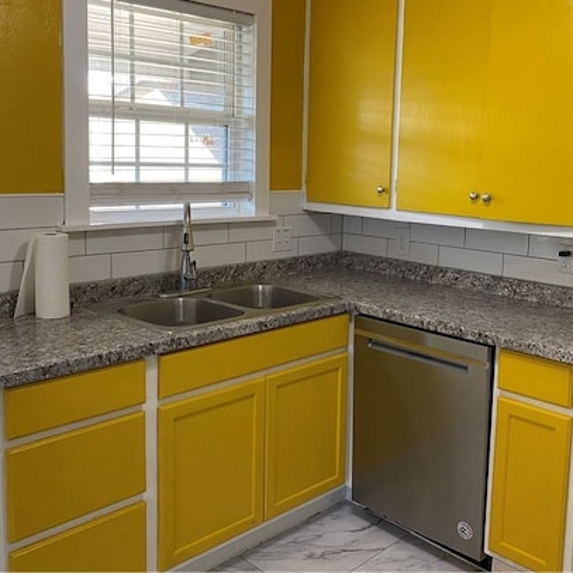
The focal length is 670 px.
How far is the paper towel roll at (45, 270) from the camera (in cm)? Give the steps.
Edges: (43, 233), (42, 319)
Physical span ≈ 28.9 cm
Span in the image = √((43 − 42)² + (319 − 233)²) = 86 px
Depth = focal length × physical span / span in the image = 670 × 28.9 / 86 = 225.2 cm
